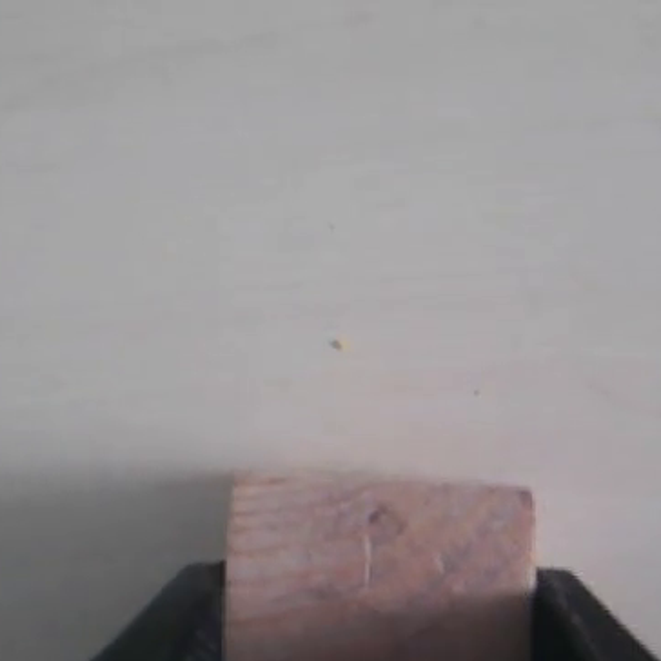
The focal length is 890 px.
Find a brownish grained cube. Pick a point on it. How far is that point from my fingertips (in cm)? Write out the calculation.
Where the fingertips would meet: at (388, 633), depth ≈ 12.0 cm
Brownish grained cube: at (376, 654), depth ≈ 10.8 cm
Ahead = object depth - fingertip depth = 10.8 - 12.0 = -1.2 cm
Right of the fingertips ≈ -0.2 cm
Down from the fingertips ≈ 0.0 cm
Total distance = √(ahead² + right² + down²) = √((-1.2)² + (-0.2)² + 0.0²) = 1.2 cm
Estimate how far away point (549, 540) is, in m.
0.146
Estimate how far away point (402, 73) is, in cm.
15.2
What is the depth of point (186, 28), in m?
0.154
